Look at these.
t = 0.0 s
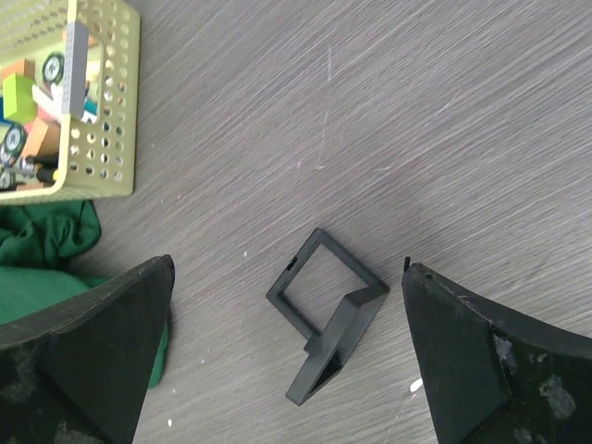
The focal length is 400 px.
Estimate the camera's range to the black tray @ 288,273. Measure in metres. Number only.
0.307
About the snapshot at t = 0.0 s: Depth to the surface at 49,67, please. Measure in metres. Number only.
0.472
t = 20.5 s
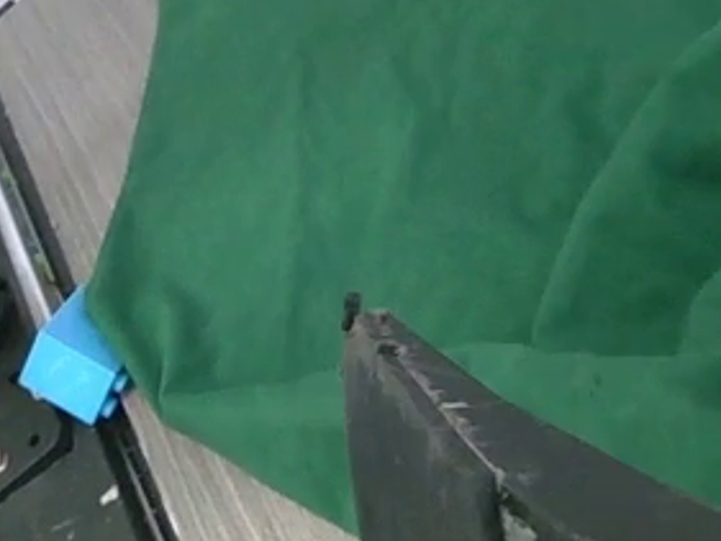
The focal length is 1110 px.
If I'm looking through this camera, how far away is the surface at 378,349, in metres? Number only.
0.130
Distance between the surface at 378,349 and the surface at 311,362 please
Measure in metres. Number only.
0.310
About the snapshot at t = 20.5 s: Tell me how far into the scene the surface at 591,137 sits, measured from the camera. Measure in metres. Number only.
0.426
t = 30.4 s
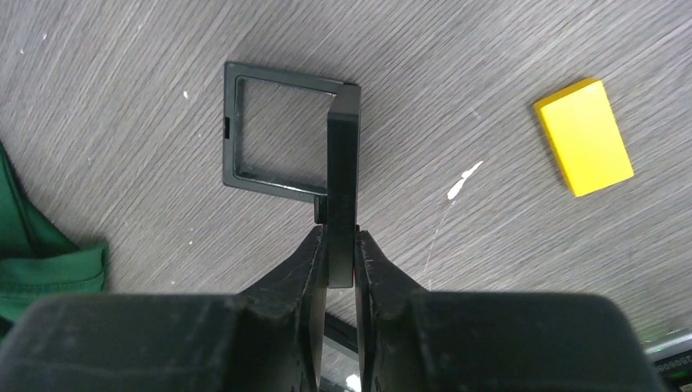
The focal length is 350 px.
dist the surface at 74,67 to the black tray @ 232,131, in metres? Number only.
0.106
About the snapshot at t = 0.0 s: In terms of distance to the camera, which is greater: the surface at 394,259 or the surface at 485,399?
surface at 394,259
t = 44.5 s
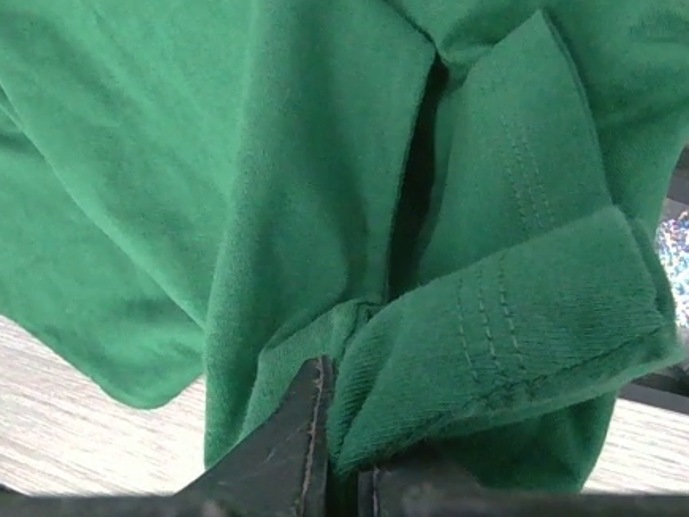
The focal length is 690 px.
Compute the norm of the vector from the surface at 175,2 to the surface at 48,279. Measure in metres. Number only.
0.172
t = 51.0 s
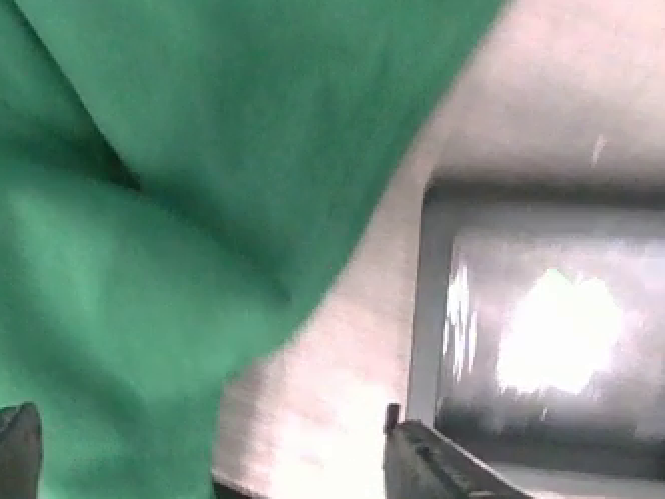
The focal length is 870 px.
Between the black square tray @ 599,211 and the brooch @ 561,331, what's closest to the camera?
black square tray
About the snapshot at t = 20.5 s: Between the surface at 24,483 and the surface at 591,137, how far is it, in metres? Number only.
0.279
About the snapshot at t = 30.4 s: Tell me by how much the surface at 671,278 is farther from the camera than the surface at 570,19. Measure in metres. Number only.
0.038
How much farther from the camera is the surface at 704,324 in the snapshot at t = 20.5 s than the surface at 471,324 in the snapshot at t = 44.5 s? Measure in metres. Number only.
0.233
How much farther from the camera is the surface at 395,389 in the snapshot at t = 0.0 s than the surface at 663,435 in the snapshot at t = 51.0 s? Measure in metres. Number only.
0.069
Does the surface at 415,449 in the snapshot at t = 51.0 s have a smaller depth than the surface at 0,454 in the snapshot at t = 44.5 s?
yep
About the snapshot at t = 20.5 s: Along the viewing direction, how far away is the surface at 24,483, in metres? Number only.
0.481
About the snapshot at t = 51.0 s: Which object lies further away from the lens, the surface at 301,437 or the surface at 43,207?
surface at 301,437
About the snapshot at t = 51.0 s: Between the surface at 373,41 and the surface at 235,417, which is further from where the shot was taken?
surface at 235,417
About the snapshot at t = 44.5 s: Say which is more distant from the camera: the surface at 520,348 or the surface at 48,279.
surface at 48,279
